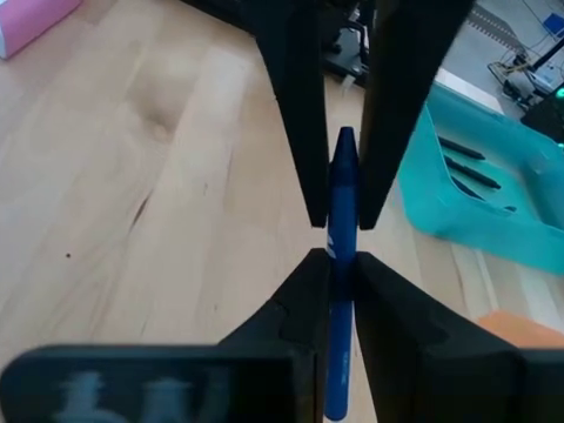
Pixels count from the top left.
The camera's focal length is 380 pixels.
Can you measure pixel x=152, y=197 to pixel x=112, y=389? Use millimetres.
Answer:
Around 247 millimetres.
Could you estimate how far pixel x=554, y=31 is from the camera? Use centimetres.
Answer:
Approximately 422.2 centimetres.
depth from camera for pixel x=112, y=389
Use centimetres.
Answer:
3.6 centimetres from the camera.
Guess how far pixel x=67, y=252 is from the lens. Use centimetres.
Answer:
Around 22.6 centimetres.
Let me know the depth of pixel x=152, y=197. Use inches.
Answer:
Roughly 10.7 inches.
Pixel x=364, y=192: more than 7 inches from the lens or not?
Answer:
No.
